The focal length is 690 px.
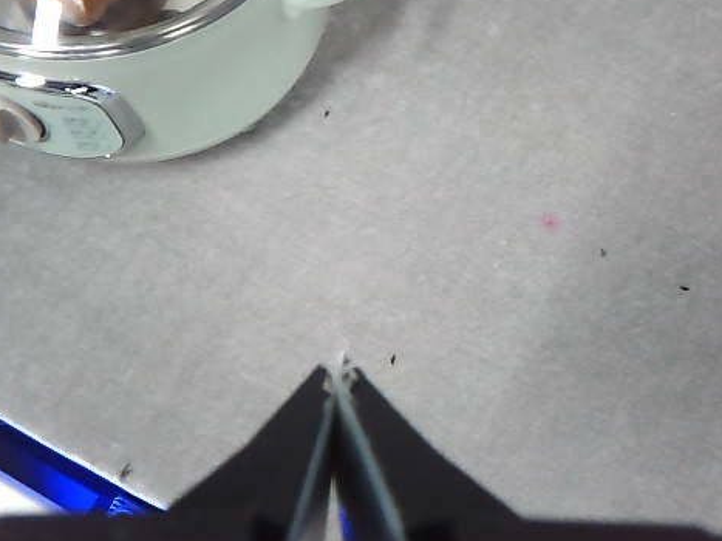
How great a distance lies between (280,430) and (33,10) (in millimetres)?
335

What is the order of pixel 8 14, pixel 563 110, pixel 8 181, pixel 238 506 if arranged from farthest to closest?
pixel 563 110, pixel 8 181, pixel 8 14, pixel 238 506

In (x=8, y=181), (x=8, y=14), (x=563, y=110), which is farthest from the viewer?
(x=563, y=110)

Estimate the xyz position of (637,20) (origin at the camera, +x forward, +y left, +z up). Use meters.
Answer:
(0.487, -0.193, 0.174)

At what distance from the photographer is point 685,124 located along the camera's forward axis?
0.47 m

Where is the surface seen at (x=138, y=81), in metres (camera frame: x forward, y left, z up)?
(0.327, 0.106, 0.090)

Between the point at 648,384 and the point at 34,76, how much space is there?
374 mm

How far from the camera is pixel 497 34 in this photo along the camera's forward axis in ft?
1.57

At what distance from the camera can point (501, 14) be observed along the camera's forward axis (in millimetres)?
482

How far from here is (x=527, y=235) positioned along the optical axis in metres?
0.44

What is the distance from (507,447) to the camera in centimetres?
41.0

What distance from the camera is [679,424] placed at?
420 millimetres

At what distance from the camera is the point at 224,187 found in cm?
43.8

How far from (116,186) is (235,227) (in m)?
0.08

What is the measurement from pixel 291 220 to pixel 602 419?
221 mm

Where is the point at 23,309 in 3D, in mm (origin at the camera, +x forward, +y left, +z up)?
(410, 199, -23)

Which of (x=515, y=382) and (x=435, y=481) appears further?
(x=515, y=382)

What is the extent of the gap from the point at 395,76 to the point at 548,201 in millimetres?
131

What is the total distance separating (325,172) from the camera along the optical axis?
0.45 meters

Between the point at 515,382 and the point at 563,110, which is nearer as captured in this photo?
the point at 515,382

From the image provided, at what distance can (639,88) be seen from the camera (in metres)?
0.47

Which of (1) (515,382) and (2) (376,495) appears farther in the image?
(1) (515,382)

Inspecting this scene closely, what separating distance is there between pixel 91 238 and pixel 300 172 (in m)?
0.14
